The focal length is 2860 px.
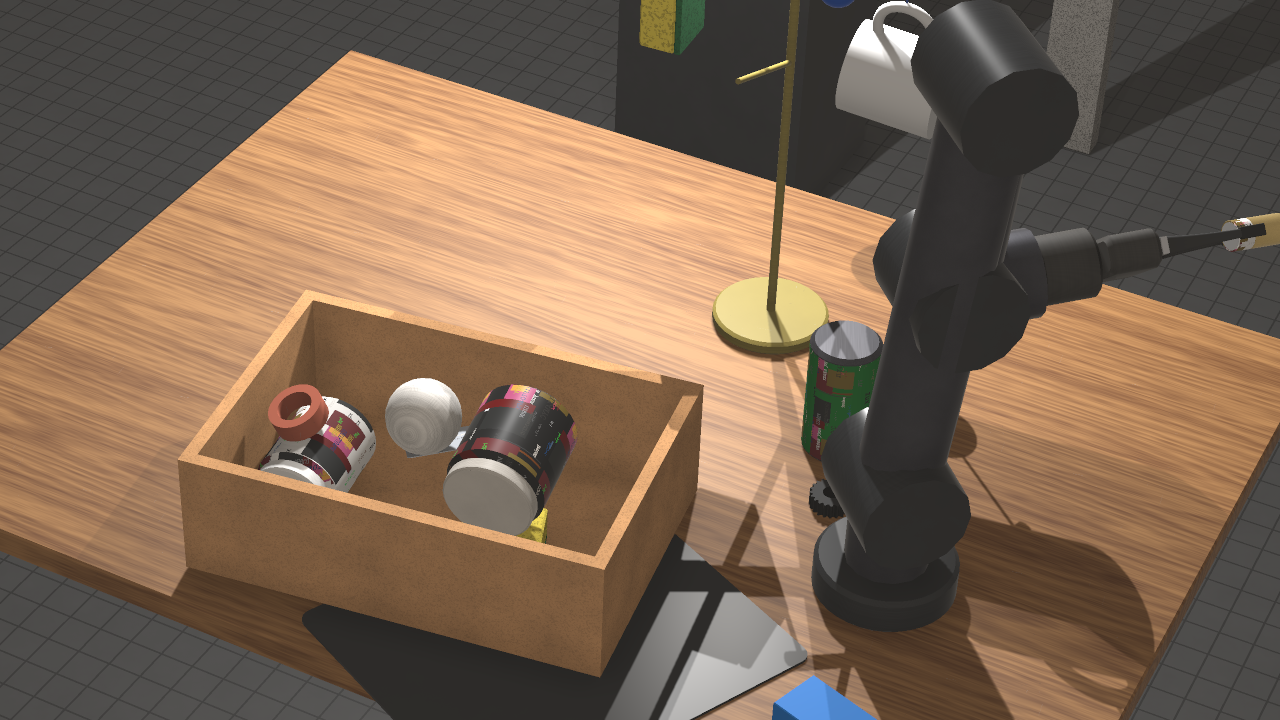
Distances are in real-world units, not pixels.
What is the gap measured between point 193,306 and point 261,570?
419 mm

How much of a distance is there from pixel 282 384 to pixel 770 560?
1.520ft

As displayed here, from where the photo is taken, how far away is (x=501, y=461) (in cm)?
236.9

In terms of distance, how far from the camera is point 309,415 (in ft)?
8.112

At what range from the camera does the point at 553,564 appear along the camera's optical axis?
7.618 feet

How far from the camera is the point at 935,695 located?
238.1cm

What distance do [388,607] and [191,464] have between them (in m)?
0.205

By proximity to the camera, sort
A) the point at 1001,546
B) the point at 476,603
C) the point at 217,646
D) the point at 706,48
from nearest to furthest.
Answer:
the point at 476,603
the point at 1001,546
the point at 217,646
the point at 706,48

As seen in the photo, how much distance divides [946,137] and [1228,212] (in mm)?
2307

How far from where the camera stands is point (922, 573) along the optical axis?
244.8 cm

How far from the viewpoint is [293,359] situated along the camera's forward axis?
2.569 meters

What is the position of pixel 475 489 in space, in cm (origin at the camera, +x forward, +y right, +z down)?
(237.9, -13.7, 10.8)

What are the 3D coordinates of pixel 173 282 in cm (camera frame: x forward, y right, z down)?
(280.2, -45.7, -7.6)

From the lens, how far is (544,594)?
7.694ft

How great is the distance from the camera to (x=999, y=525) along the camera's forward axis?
2.556 metres

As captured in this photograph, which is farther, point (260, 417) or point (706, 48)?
point (706, 48)

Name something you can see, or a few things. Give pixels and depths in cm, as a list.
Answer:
- battery [1254, 241]: 234.9 cm
